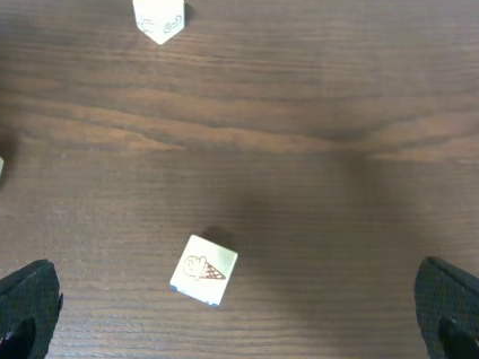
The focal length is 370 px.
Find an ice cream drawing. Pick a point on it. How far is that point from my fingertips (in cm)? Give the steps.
Where the fingertips would meet: pixel (230, 288), depth ~ 9.5 cm
Ice cream drawing: pixel (198, 269), depth ~ 20.7 cm
Ahead = object depth - fingertip depth = 20.7 - 9.5 = 11.2 cm
Right of the fingertips ~ -1.9 cm
Down from the fingertips ~ 3.0 cm
Distance = sqrt(ahead**2 + right**2 + down**2) = sqrt(11.2**2 + (-1.9)**2 + 3.0**2) = 11.7 cm
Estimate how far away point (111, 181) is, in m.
0.255
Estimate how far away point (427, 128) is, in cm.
30.1
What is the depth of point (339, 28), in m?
0.339
